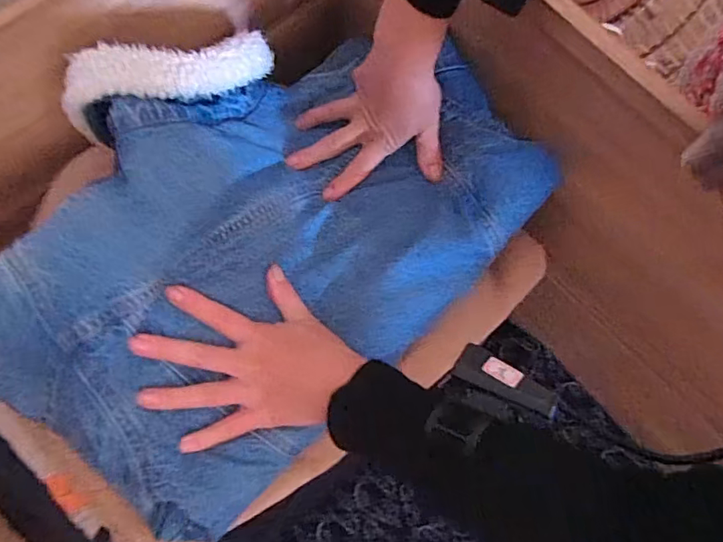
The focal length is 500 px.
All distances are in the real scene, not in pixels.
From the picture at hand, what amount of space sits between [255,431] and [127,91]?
0.28 m

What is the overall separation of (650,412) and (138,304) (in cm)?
62.6

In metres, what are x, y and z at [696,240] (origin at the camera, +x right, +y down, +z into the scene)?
(0.288, -0.026, 0.440)

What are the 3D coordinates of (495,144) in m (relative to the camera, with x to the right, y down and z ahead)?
(0.124, -0.117, 0.470)

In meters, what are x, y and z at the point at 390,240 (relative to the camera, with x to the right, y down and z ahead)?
(0.026, -0.028, 0.456)

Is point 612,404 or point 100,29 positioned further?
point 612,404

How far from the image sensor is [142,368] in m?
0.38

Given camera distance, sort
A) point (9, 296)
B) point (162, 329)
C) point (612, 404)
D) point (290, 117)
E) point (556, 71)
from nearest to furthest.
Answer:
1. point (9, 296)
2. point (162, 329)
3. point (556, 71)
4. point (290, 117)
5. point (612, 404)

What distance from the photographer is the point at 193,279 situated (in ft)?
1.31

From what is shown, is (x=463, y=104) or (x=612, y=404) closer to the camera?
(x=463, y=104)

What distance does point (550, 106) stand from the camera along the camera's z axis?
47.4 centimetres

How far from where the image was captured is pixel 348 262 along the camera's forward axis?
0.45m

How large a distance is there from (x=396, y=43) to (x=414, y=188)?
5.61 inches

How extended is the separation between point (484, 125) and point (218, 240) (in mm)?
267

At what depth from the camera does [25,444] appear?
452mm

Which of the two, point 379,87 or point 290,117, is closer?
point 379,87

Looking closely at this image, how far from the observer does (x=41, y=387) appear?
350 millimetres

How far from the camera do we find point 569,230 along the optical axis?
57.0cm

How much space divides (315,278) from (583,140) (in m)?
0.28

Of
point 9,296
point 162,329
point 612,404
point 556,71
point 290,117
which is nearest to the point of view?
point 9,296

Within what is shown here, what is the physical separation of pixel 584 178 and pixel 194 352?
0.40 metres

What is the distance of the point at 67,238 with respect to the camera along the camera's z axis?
0.35 metres

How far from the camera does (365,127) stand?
472 millimetres
